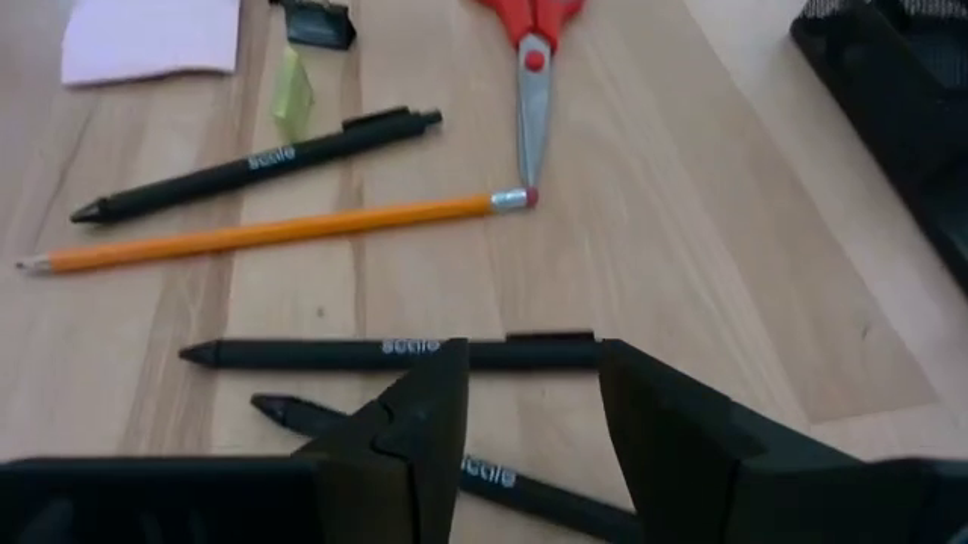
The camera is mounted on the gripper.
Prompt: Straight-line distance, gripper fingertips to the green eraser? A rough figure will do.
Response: 17 centimeters.

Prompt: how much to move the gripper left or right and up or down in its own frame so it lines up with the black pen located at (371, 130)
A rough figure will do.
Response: Left 6 centimeters; up 4 centimeters.

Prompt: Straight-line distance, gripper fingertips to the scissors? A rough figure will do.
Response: 20 centimeters.

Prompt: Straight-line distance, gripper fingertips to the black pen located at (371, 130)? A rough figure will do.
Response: 14 centimeters.

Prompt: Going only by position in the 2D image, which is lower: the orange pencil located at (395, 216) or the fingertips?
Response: The fingertips.

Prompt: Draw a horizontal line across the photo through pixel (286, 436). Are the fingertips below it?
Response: No.

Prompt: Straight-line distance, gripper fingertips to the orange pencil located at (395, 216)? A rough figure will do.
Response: 10 centimeters.

